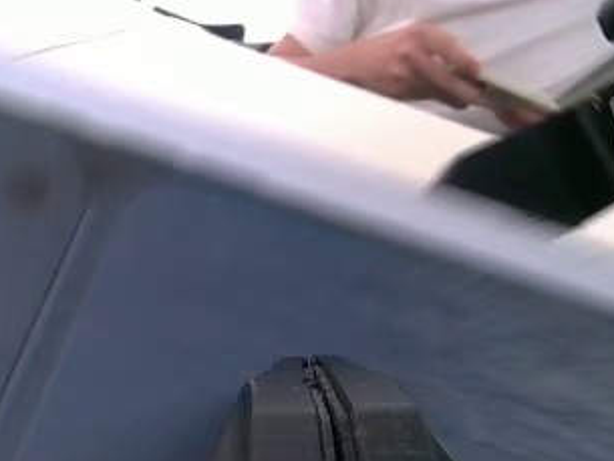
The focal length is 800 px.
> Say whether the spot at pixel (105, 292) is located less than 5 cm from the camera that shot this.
No.
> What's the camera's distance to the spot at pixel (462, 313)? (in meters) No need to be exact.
Roughly 0.12 m.
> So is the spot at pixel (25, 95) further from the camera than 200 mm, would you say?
No.
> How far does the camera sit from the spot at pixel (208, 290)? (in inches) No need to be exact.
About 4 in.
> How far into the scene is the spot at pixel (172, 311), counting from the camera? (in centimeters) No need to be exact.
Depth: 11 cm.
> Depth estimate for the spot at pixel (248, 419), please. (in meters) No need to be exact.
Maybe 0.07 m.
